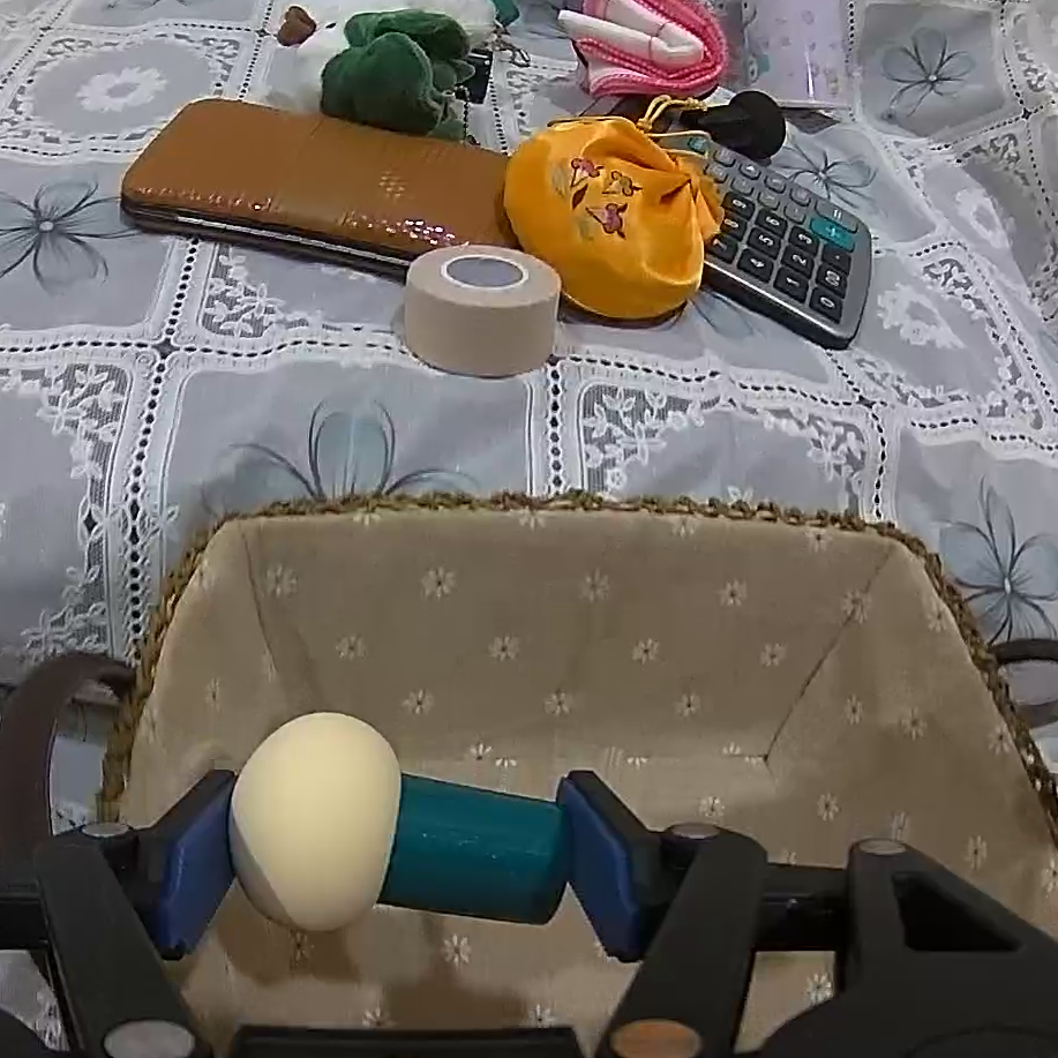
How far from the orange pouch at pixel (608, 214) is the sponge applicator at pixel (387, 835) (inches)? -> 8.7 in
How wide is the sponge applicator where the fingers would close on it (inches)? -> 1.0 in
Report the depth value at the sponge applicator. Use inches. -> 5.2 in
